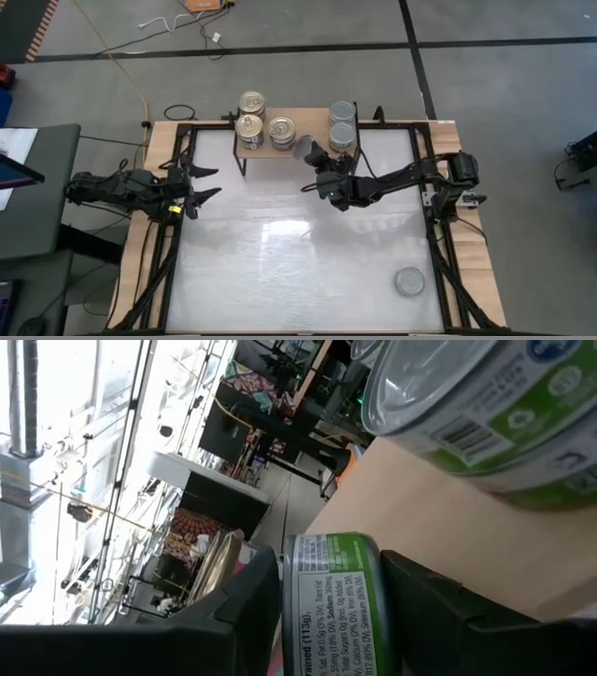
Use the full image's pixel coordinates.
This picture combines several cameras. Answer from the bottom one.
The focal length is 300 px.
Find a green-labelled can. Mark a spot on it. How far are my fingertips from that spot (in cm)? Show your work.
Where the fingertips would meet: pixel (330, 560), depth ≈ 10.9 cm
Green-labelled can: pixel (331, 607), depth ≈ 8.3 cm
Ahead = object depth − fingertip depth = 8.3 − 10.9 = -2.6 cm
Right of the fingertips ≈ -0.2 cm
Down from the fingertips ≈ 0.9 cm
Straight-line distance = √(ahead² + right² + down²) = √((-2.6)² + (-0.2)² + 0.9²) = 2.8 cm
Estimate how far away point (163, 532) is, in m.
4.610
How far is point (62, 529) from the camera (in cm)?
380.4
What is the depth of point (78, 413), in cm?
320.8
